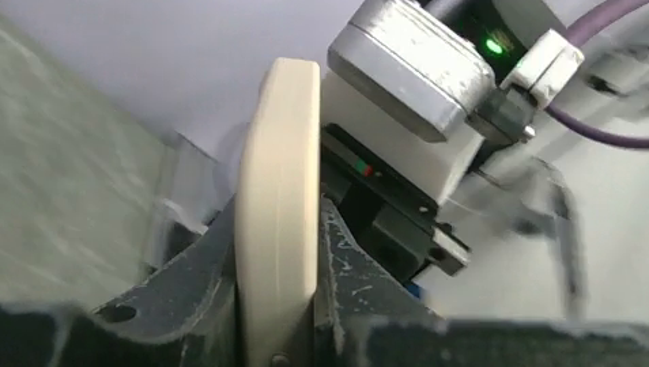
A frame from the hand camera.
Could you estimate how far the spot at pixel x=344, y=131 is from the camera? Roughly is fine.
0.20 metres
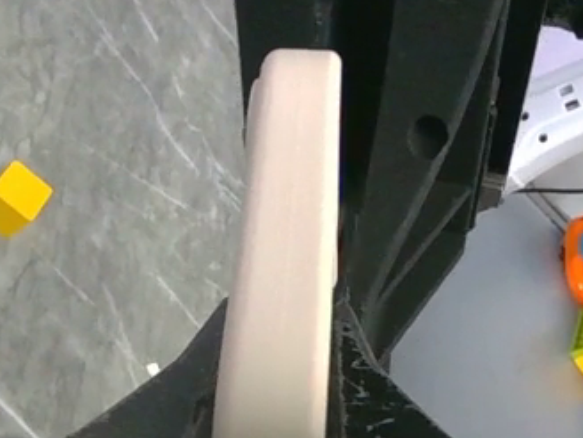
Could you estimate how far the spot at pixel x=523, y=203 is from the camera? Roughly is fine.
0.95 metres
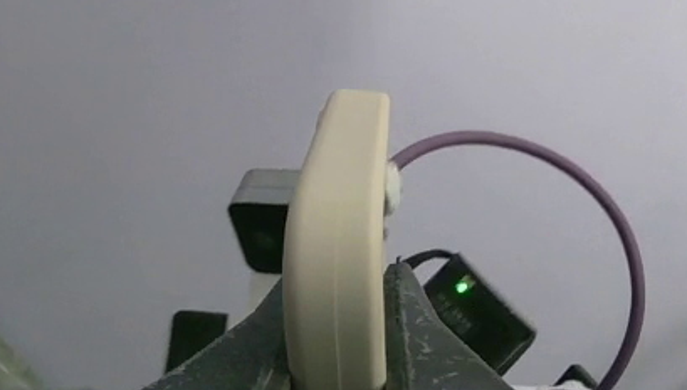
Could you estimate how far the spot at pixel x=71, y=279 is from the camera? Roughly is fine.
0.83 metres
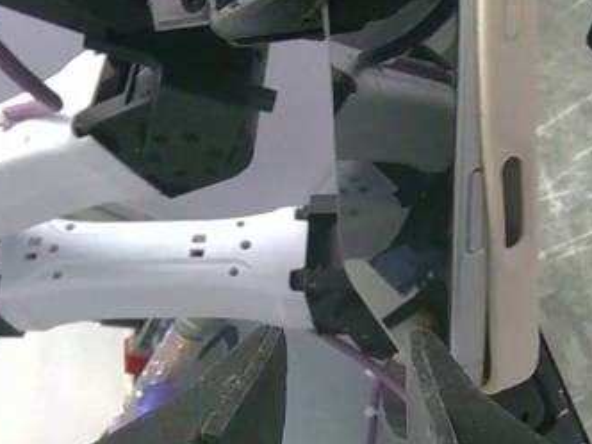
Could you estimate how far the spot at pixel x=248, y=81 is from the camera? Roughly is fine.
0.32 metres
